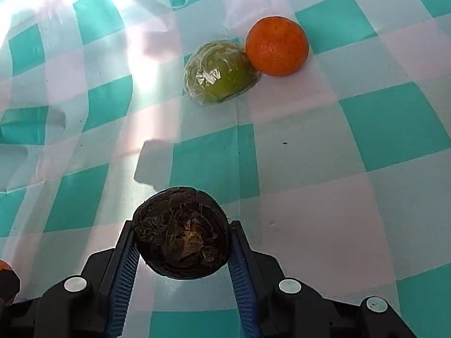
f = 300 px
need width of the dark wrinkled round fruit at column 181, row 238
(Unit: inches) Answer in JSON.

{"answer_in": 1.4}

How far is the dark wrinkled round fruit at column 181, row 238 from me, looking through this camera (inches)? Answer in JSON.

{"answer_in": 4.0}

